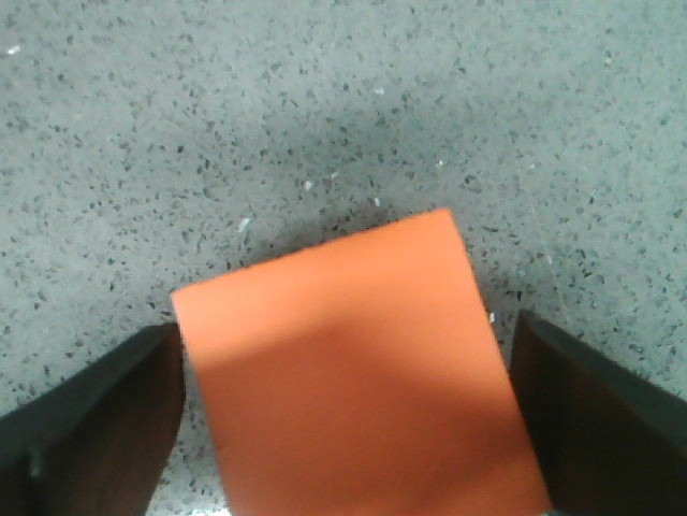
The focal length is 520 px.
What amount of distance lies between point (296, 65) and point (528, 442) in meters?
0.136

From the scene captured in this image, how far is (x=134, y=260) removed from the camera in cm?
16.2

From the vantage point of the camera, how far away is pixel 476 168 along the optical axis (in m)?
0.178

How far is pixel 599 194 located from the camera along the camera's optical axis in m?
0.180

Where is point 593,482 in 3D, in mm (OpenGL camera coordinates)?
(39, -39, -83)

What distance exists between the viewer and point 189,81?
177mm

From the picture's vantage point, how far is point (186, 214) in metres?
0.167

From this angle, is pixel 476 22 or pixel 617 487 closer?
pixel 617 487

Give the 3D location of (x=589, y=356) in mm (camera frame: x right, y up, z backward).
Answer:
(41, -21, -89)

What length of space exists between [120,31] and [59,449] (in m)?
0.152

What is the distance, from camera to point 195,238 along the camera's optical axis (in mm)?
165

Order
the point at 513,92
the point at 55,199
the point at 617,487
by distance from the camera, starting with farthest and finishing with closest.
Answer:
the point at 513,92
the point at 55,199
the point at 617,487

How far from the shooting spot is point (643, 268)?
0.175 meters

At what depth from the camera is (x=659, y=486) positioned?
2.73 inches

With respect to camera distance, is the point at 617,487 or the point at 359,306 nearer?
the point at 617,487

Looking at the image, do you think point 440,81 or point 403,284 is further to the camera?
point 440,81

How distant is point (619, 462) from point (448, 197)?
0.355ft

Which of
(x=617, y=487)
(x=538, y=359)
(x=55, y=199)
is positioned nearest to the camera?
(x=617, y=487)

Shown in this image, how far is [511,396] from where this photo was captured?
4.00 inches

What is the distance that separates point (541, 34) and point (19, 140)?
18.0cm

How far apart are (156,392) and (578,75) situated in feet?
0.566

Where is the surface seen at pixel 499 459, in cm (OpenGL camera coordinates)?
(2.9, -4.2, -9.9)

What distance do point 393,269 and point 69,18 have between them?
0.149 metres
